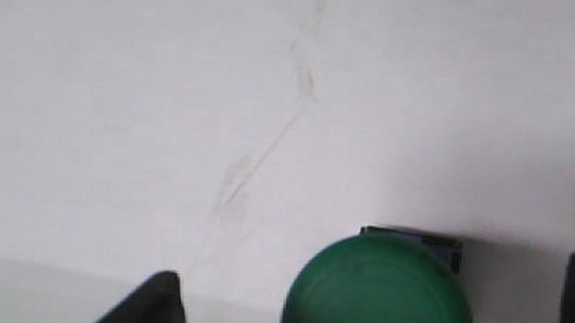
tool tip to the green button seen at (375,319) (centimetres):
1.5
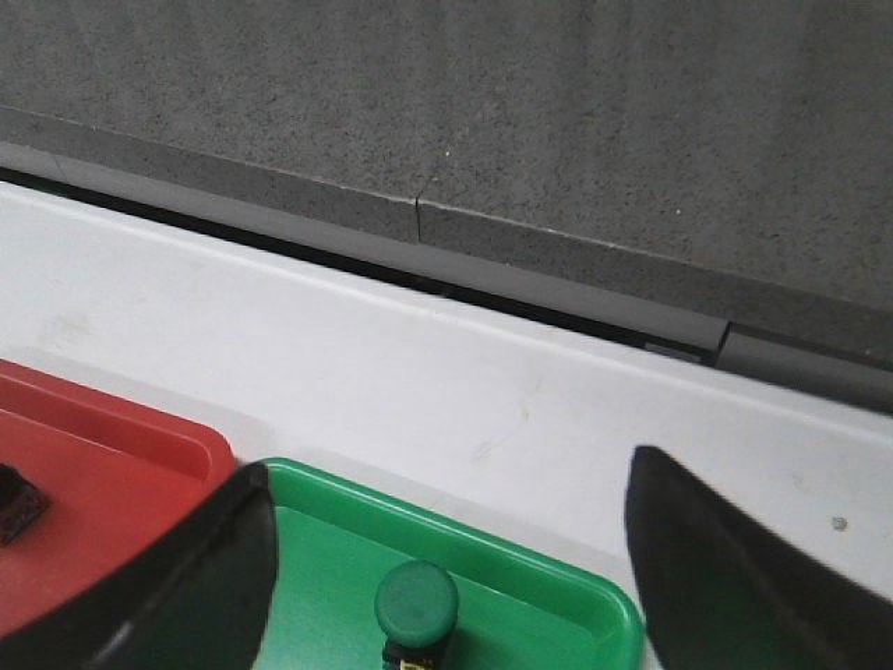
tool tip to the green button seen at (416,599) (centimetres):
21.9
